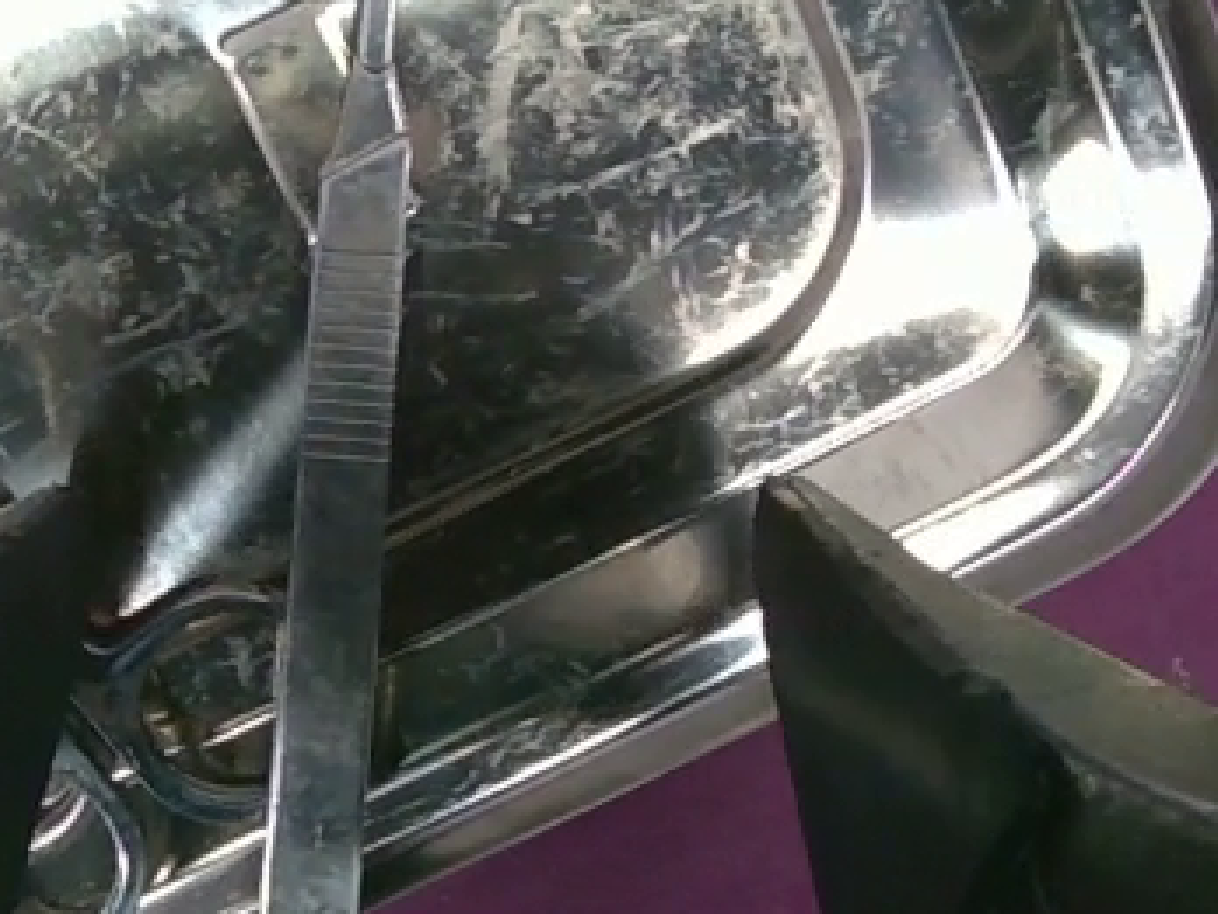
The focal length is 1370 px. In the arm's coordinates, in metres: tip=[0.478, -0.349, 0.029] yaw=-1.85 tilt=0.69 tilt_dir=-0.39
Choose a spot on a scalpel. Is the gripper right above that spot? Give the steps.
Scalpel: at (337, 442)
Going straight down, the gripper lands at: (420, 484)
Gap right in the image ≈ -0.010 m
Gap up in the image ≈ 0.005 m
Image right, in the arm's axes = (cos(yaw), sin(yaw)) = (cos(-1.85), sin(-1.85)) = (-0.276, -0.961)
Image up, in the arm's axes = (-sin(yaw), cos(yaw)) = (0.961, -0.276)
Move = gap right * image right + gap up * image up = -0.010 * (-0.276, -0.961) + 0.005 * (0.961, -0.276) = (0.008, 0.008) m
Target = tip + move = (0.478, -0.349) + (0.008, 0.008) = (0.486, -0.341) m
Length of the move = sqrt(0.008^2 + 0.008^2) = 0.011 m
Lined up (within 0.02 m)? 0.011 < 0.02, so yes
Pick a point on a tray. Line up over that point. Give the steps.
Tray: at (1107, 127)
Going straight down, the gripper lands at: (420, 484)
Gap right in the image ≈ 0.078 m
Gap up in the image ≈ 0.040 m
Image right, in the arm's axes = (cos(yaw), sin(yaw)) = (cos(-1.85), sin(-1.85)) = (-0.276, -0.961)
Image up, in the arm's axes = (-sin(yaw), cos(yaw)) = (0.961, -0.276)
Move = gap right * image right + gap up * image up = 0.078 * (-0.276, -0.961) + 0.040 * (0.961, -0.276) = (0.017, -0.086) m
Target = tip + move = (0.478, -0.349) + (0.017, -0.086) = (0.495, -0.435) m
Length of the move = sqrt(0.017^2 + (-0.086)^2) = 0.088 m
Lined up already (within 0.02 m)? 0.088 >= 0.02, so no
